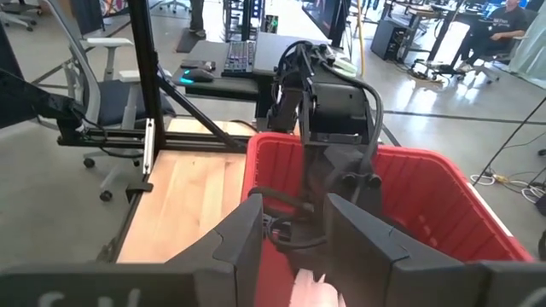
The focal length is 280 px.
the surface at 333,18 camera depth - 1.4 metres
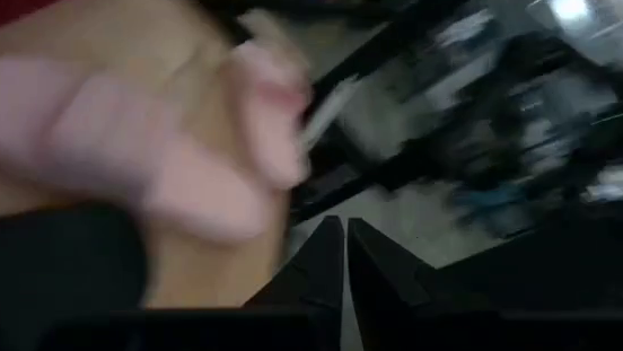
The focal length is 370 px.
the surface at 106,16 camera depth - 0.4 metres
